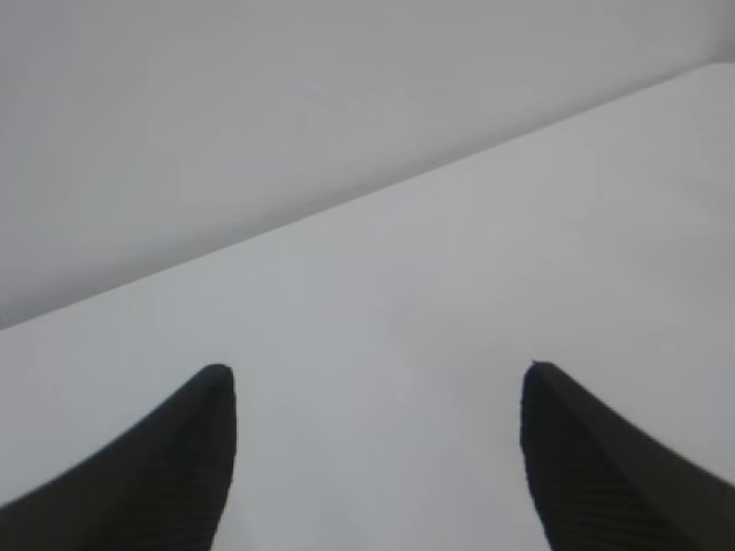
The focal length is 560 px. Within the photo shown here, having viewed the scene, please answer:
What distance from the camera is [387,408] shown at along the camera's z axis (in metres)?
0.291

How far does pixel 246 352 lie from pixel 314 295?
0.062 meters

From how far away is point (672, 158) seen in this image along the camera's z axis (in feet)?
1.569

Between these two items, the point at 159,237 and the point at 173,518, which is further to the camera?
the point at 159,237

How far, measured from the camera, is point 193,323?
362 millimetres

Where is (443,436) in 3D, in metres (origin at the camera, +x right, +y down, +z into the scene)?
(0.037, 0.087, 0.273)

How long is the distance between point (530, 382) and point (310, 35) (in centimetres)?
35.9

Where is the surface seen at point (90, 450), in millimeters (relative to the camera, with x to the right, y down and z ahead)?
(-140, 98, 288)

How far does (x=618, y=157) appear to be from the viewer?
19.24 inches

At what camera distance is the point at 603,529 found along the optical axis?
3.12 inches

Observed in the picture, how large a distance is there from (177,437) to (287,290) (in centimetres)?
29.5

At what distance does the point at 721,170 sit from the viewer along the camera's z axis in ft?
1.491

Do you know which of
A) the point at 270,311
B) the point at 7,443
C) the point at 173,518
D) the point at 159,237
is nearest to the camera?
the point at 173,518

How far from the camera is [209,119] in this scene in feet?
1.327

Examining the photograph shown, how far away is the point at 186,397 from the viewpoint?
0.320ft

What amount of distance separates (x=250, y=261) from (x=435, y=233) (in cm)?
13.8

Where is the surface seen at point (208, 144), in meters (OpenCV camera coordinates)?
(-0.116, -0.082, 0.414)

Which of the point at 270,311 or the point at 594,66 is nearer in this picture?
the point at 270,311

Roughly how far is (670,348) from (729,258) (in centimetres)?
10.1

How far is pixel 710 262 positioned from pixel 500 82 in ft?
0.828

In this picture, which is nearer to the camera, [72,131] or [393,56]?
[72,131]

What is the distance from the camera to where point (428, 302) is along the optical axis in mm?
356

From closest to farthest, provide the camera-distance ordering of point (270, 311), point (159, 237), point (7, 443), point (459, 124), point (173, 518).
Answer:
point (173, 518)
point (7, 443)
point (270, 311)
point (159, 237)
point (459, 124)
